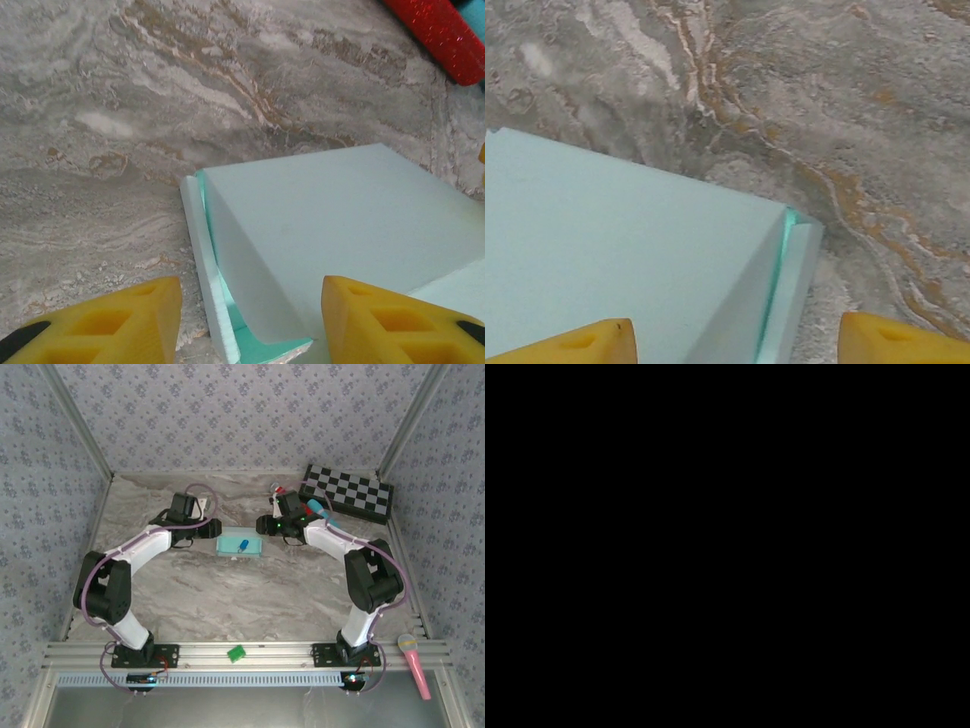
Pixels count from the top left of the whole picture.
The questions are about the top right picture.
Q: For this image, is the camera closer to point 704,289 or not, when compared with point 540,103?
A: Yes
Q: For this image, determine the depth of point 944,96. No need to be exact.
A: 0.17 m
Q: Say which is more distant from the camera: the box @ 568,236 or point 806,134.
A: Point 806,134
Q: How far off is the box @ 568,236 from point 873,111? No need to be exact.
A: 0.12 m
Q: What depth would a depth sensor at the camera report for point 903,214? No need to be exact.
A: 0.17 m
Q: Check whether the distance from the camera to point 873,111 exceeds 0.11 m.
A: Yes
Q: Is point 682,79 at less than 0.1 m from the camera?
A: No
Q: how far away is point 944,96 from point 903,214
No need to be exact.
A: 0.05 m
